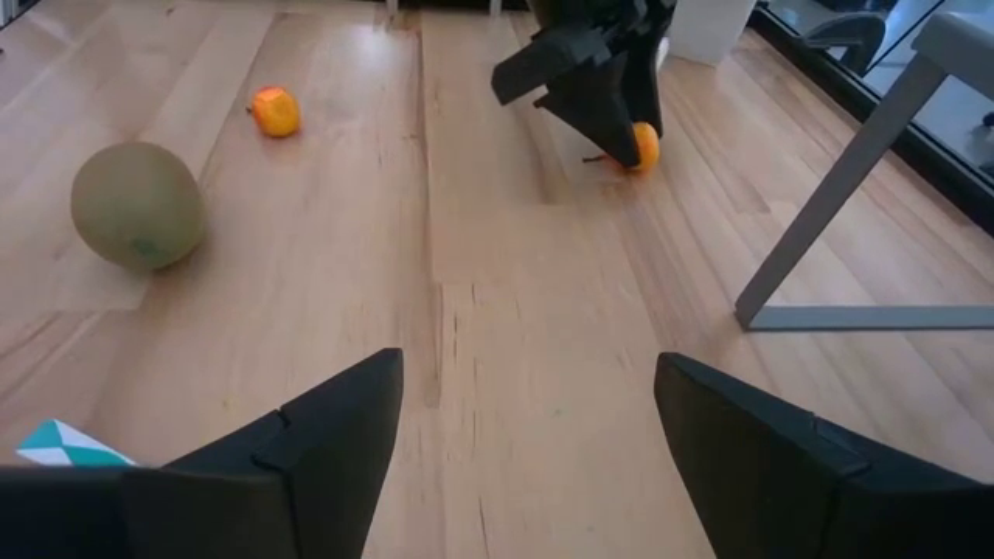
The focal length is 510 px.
Do I correct left or right to get aligned with the small round yellow-orange fruit at (274,107)? -> left
How far in front of the tool tip does the small round yellow-orange fruit at (274,107) sit along the approach axis, ignoring sideways offset? (Unit: cm) -> 25.0
In the image, to point at the small round yellow-orange fruit at (274,107), up or down for the end effector? -> up
